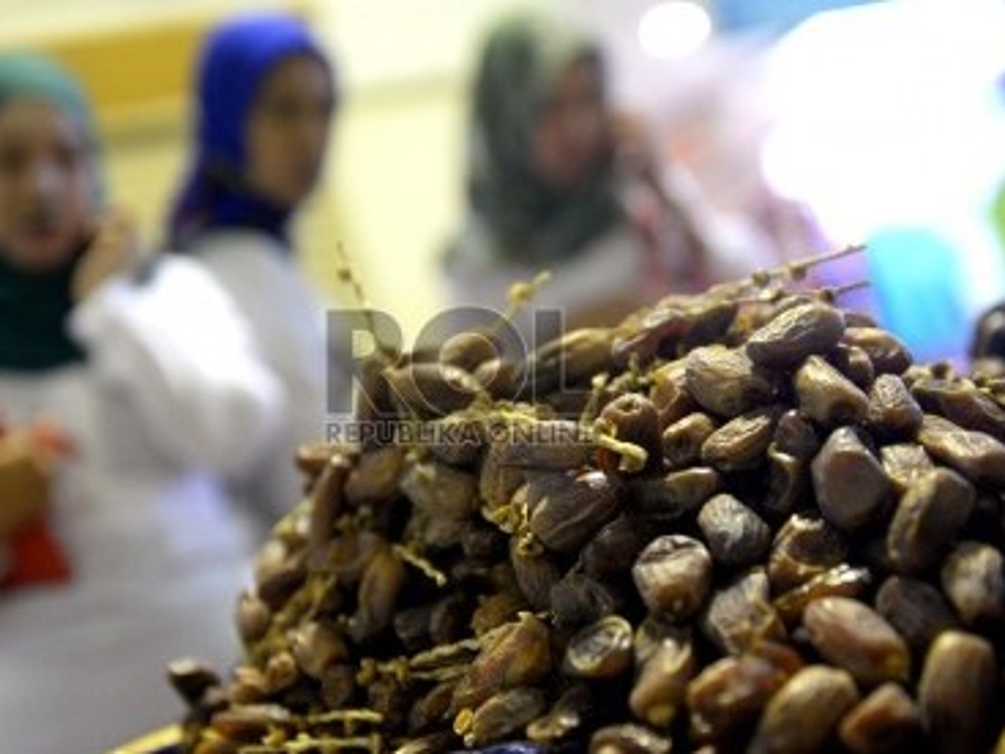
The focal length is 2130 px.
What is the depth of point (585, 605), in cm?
160.0
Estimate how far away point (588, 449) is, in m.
1.633
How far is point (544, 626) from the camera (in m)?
1.613
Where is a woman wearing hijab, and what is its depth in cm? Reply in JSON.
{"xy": [260, 208], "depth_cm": 272.4}
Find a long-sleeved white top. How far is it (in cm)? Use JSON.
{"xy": [282, 348], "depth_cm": 256.7}
